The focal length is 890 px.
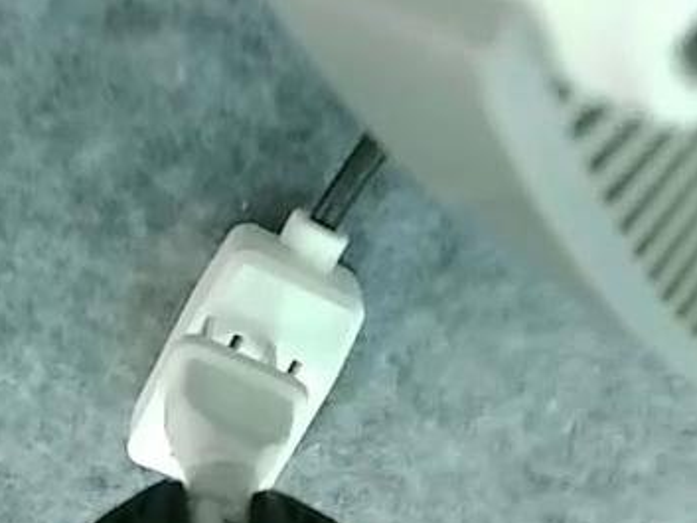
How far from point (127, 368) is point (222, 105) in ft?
0.189

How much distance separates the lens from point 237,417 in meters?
0.130

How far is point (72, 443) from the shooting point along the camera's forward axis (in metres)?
0.185

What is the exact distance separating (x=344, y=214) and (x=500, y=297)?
0.123 feet

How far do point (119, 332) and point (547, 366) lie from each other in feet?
0.289

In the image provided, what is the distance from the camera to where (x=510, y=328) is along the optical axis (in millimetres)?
182

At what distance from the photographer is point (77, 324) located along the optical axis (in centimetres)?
17.5

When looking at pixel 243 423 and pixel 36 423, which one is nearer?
pixel 243 423

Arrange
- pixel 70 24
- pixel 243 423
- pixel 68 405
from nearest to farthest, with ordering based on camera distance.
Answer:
1. pixel 243 423
2. pixel 70 24
3. pixel 68 405

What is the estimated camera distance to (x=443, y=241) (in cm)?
17.4

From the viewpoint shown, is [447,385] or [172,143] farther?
[447,385]

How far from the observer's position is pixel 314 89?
6.34 inches

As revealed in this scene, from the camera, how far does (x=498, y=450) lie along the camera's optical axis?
7.62 inches

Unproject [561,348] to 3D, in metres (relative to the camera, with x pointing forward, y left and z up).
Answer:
(0.185, -0.044, -0.018)

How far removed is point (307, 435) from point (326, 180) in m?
0.056

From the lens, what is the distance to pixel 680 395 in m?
0.191

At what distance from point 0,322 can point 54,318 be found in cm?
1.1

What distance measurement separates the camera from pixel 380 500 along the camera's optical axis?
0.644ft

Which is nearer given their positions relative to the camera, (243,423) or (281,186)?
(243,423)

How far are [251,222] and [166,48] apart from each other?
3.5cm

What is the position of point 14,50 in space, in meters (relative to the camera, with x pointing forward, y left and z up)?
(0.154, 0.057, 0.036)

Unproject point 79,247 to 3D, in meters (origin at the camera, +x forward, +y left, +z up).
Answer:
(0.169, 0.051, 0.003)

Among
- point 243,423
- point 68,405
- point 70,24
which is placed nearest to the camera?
point 243,423
